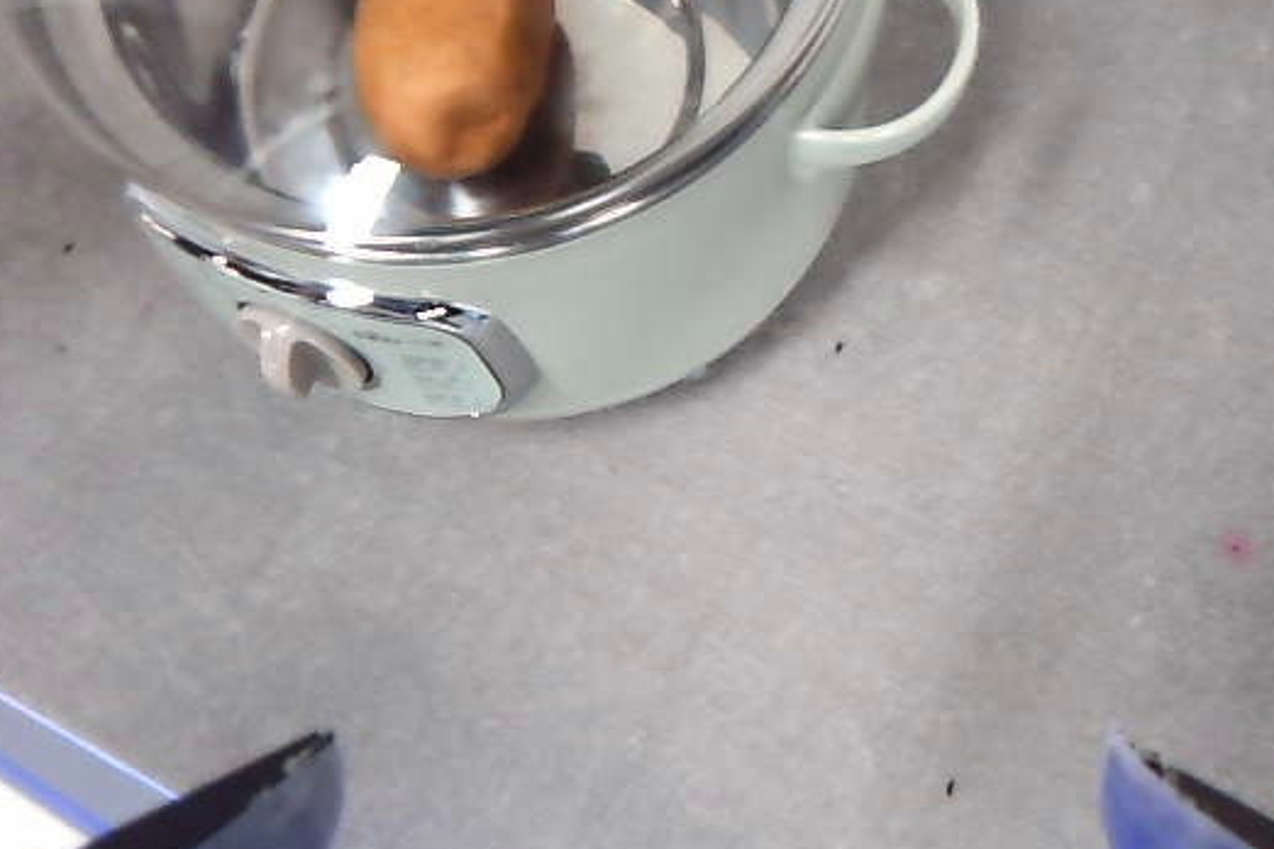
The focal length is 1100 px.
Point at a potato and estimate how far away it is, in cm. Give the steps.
Position in the image: (450, 52)
Edge pixels: (355, 74), (547, 74)
Size in pixels = 547 - 355 = 192 px
Physical size: about 5.7 cm
Depth = focal length * physical size / size in pixels = 1100 * 5.7 / 192 = 32.7 cm
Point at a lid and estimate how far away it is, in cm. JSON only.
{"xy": [206, 79], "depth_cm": 36.1}
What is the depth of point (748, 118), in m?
0.287
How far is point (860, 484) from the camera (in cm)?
40.8
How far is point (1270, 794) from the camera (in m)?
0.380
